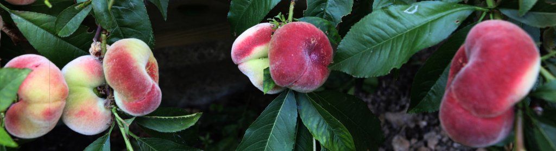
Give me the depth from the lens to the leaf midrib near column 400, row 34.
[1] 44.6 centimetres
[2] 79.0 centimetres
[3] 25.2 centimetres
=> [1]
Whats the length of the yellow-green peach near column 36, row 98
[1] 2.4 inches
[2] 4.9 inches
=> [1]
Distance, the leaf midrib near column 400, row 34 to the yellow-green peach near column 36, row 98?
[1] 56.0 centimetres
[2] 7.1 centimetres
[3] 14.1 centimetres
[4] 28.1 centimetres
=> [4]
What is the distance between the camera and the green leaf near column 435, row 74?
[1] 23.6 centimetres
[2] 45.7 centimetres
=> [2]
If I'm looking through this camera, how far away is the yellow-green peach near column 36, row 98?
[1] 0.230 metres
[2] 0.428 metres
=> [2]
